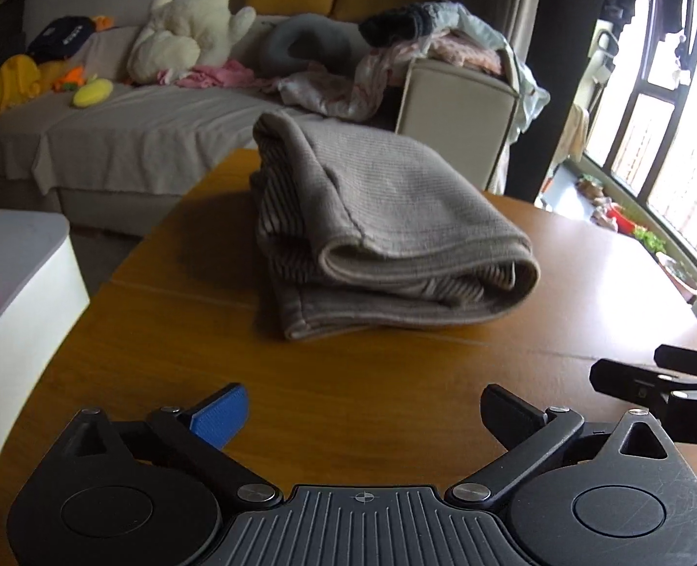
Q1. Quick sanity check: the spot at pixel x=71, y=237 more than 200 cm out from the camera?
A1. no

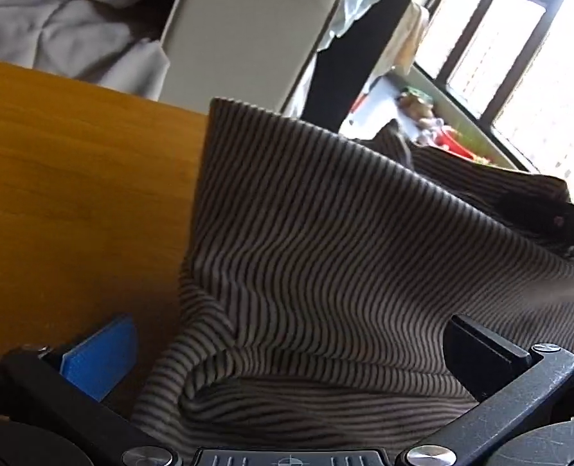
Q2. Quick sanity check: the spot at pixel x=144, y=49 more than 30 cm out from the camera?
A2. yes

